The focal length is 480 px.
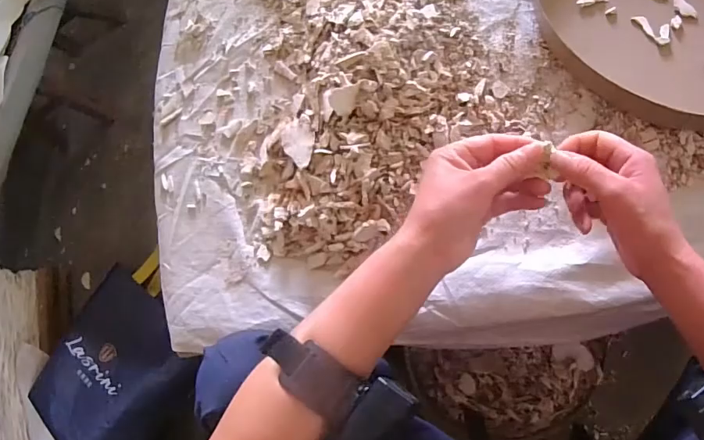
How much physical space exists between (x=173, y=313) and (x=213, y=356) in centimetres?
21.7

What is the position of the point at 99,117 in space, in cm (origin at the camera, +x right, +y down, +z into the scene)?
(-67.7, -28.8, 112.9)

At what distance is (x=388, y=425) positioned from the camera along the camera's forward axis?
296 millimetres

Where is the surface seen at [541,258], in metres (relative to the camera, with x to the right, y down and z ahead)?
(0.173, 0.033, 0.417)

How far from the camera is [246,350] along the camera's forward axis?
0.362 metres

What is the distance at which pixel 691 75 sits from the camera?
380 millimetres

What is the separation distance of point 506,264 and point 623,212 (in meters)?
0.161

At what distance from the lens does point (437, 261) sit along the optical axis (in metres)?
0.315

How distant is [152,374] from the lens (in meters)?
0.787

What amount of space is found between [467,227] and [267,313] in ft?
0.890

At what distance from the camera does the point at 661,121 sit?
0.395m

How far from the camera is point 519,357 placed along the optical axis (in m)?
0.629

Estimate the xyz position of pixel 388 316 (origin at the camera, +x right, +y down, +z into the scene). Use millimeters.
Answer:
(24, 64, 313)

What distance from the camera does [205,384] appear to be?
1.198 feet

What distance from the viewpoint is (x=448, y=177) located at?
321mm
